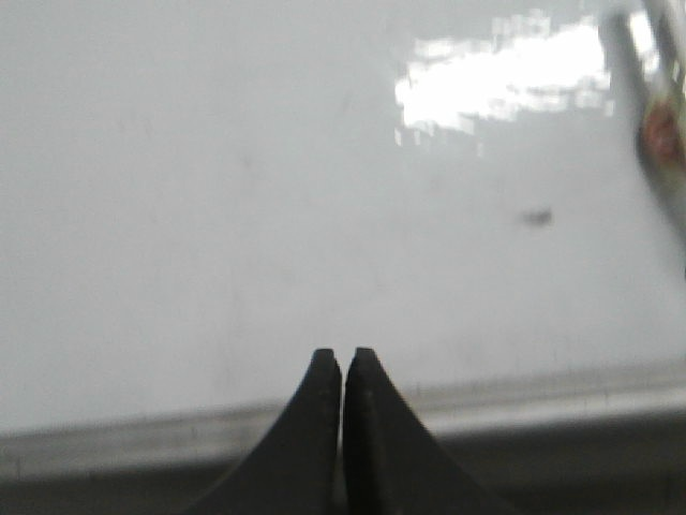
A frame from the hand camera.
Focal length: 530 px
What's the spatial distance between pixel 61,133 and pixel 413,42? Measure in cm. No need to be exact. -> My estimate is 19 cm.
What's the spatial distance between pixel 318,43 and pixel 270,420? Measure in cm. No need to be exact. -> My estimate is 18 cm.
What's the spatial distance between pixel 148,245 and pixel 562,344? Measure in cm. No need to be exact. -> My estimate is 19 cm.
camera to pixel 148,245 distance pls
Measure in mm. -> Roughly 259 mm.
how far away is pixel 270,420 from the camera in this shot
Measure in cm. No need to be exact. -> Roughly 23 cm.
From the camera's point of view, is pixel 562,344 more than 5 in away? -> Yep
